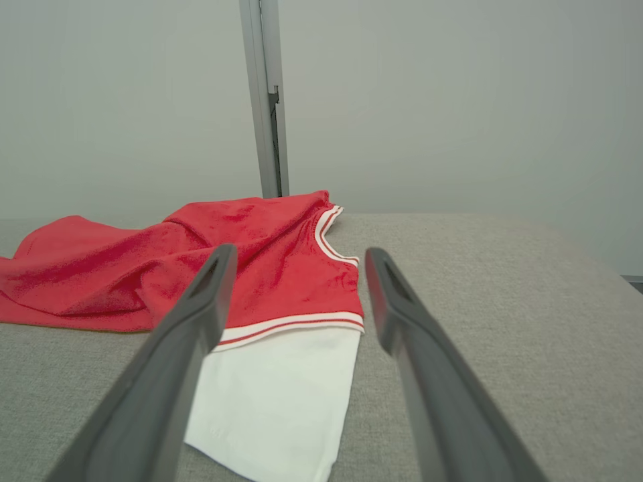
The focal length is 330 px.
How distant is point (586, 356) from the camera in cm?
25.8

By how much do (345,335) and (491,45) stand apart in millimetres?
609

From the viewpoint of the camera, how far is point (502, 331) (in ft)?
0.916

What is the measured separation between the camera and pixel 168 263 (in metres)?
0.270

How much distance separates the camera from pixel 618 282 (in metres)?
0.345

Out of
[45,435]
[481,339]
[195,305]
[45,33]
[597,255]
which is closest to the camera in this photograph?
[195,305]

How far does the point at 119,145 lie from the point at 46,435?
673 millimetres

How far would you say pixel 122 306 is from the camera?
0.899 ft

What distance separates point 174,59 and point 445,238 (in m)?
0.603

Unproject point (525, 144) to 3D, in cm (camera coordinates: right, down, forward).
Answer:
(41.2, -19.5, 67.4)

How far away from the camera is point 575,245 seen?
0.407 metres

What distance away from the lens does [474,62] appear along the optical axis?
606 mm

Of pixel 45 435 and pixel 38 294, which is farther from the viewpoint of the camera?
pixel 38 294

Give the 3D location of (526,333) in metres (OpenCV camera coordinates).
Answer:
(0.170, 0.076, 0.278)

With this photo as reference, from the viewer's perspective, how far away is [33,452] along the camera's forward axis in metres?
0.190

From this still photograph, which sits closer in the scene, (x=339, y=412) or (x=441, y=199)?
(x=339, y=412)

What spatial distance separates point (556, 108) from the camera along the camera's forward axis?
0.636 m

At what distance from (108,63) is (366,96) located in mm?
522

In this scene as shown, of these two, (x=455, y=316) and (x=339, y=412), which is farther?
(x=455, y=316)

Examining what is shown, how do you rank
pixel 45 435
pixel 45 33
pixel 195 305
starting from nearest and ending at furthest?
pixel 195 305 → pixel 45 435 → pixel 45 33

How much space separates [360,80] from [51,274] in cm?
58.4

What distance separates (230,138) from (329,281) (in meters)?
0.502

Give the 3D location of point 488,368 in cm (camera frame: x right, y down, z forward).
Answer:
(12.4, 9.5, 24.9)
